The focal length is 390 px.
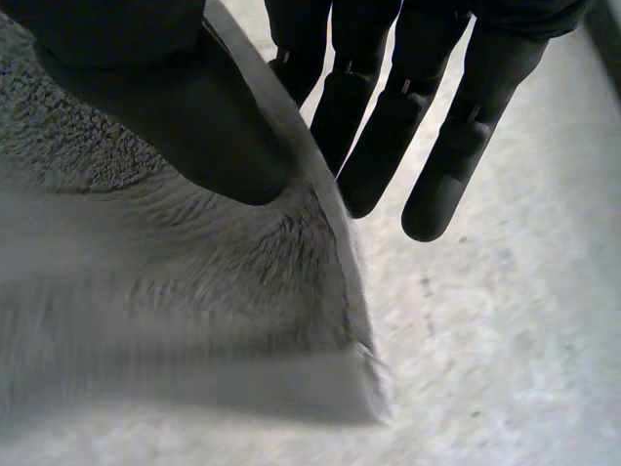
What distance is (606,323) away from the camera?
2.910 feet

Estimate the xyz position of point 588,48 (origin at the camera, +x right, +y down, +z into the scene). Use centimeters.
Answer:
(78.6, -52.2, 107.9)

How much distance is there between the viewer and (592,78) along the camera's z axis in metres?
1.059

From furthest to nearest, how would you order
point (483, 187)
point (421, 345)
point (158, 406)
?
point (483, 187) > point (421, 345) > point (158, 406)

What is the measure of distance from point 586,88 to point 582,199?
1.107 ft

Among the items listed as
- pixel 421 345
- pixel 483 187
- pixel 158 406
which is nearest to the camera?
pixel 158 406

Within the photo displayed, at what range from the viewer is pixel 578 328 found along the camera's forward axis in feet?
2.755

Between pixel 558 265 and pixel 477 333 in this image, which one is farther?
pixel 558 265

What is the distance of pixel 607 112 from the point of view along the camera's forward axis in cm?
106.0

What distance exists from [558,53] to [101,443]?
1.298m

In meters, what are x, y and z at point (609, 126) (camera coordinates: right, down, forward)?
(0.824, -0.293, 1.052)

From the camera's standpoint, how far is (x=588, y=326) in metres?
0.856

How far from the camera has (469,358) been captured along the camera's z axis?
27.29 inches

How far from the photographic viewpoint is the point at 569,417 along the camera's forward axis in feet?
2.540

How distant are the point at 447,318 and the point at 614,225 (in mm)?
632

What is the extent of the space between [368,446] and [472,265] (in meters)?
0.379

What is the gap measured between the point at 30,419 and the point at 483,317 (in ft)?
2.311

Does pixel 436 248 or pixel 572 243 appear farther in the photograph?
pixel 572 243

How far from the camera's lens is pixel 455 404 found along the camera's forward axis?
2.163 ft

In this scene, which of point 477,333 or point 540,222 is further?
point 540,222

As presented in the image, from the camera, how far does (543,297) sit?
811 millimetres

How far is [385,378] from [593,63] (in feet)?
3.558

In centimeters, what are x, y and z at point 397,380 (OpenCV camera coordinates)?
(14.0, 23.7, 61.9)
